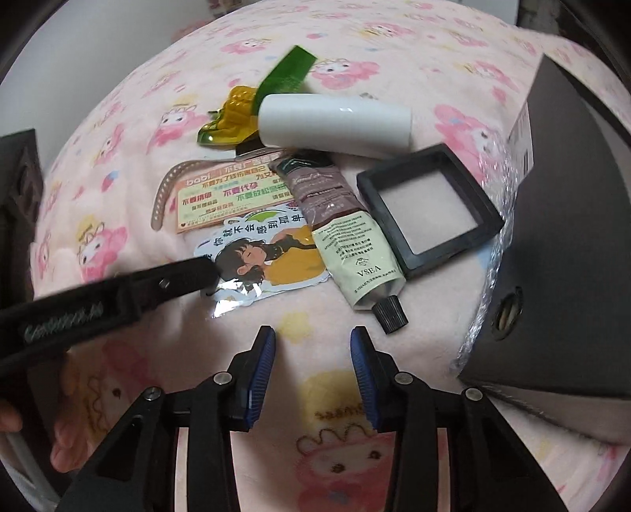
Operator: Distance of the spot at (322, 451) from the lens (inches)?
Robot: 4.0 inches
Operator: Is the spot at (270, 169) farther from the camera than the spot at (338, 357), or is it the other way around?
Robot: the spot at (270, 169)
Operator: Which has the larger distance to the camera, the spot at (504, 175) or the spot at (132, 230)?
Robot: the spot at (132, 230)
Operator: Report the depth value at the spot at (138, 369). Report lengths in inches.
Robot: 5.1 inches
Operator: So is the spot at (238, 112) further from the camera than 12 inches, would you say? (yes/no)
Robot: no
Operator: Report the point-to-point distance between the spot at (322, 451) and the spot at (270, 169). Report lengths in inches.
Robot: 7.2 inches
